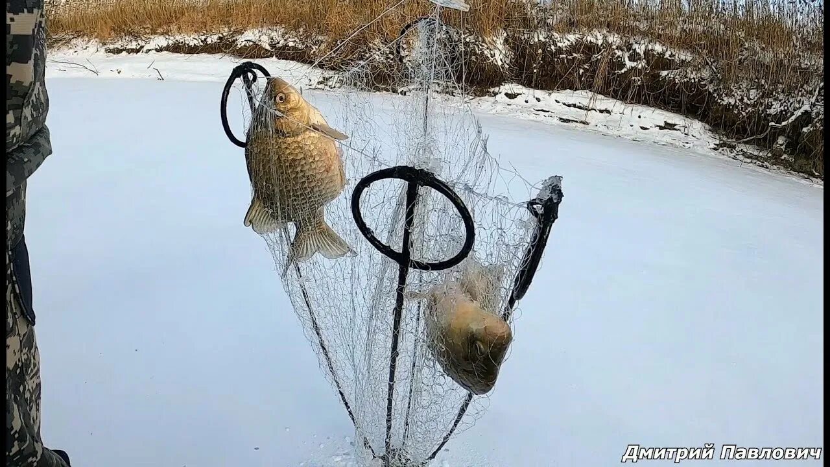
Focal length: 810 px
Before the grasp: does the mesh netting near 355,266 fit within a 26 cm grip aperture? Write 1 for yes and 0 for no.
0
Quick one: depth of the upper black ring near 225,91?
121 cm
How broad is the black metal hoop near 417,181?
16 cm
Which would the camera see as farther away: the mesh netting near 355,266 or the black metal hoop near 417,181?
the mesh netting
